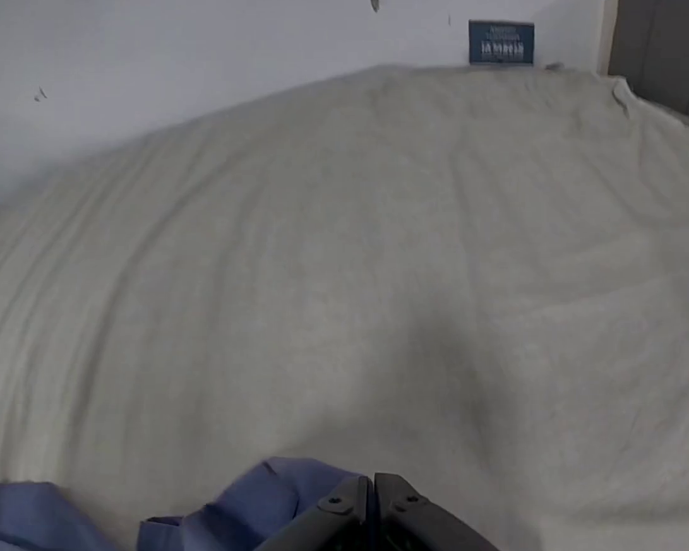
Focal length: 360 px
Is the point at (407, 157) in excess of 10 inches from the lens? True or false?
true

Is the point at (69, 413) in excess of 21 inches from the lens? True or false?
false

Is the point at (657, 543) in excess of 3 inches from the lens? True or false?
true

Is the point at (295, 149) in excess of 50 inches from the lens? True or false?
false

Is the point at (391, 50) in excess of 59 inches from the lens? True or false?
false

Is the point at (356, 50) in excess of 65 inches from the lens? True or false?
false

